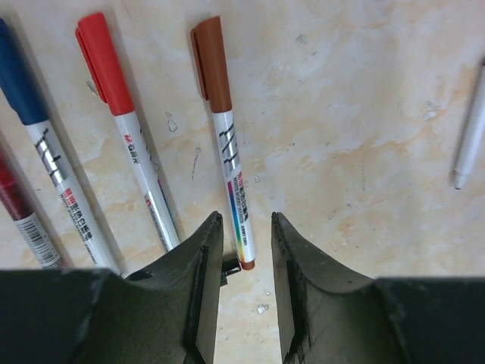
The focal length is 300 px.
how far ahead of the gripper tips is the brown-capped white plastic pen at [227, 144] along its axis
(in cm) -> 3.1 cm
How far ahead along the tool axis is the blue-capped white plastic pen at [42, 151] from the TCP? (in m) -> 0.016 m
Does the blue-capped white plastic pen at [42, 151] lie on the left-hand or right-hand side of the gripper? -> left
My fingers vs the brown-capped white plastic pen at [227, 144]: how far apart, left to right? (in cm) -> left: 1.1 cm
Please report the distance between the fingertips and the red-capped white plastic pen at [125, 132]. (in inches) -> 2.9 in
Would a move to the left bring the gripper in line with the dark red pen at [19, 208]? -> yes
